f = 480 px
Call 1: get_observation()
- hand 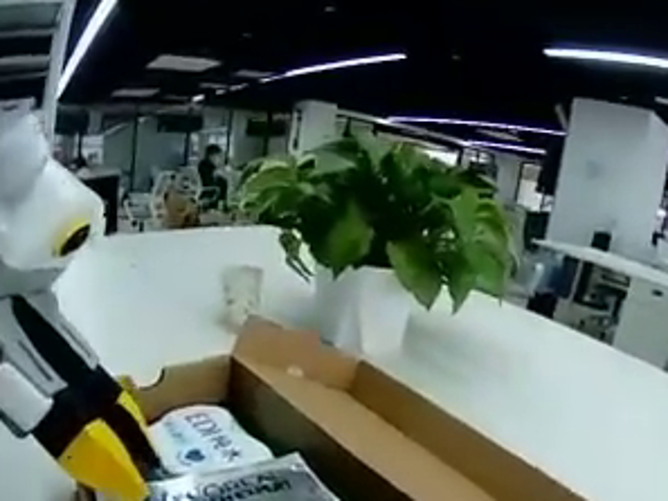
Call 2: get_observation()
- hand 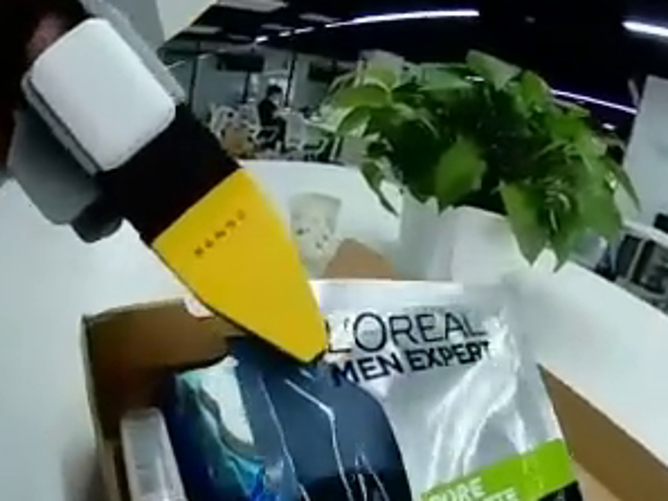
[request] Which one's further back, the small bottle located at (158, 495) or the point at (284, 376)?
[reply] Probably the small bottle located at (158, 495).
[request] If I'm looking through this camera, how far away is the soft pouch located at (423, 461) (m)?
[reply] It's about 0.12 m away.
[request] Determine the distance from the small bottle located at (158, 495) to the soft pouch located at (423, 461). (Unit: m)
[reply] It comes to 0.15 m.
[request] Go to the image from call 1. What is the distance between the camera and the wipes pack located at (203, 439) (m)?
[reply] Depth: 0.30 m.
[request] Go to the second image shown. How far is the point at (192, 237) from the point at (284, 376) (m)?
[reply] Just about 0.04 m.
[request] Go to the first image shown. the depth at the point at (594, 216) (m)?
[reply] The depth is 4.81 m.
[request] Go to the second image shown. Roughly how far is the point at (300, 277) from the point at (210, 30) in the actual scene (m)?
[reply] It comes to 7.09 m.
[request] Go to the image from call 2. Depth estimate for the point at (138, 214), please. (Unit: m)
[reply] Its depth is about 0.09 m.
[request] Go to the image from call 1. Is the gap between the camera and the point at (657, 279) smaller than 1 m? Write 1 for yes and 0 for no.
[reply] 0
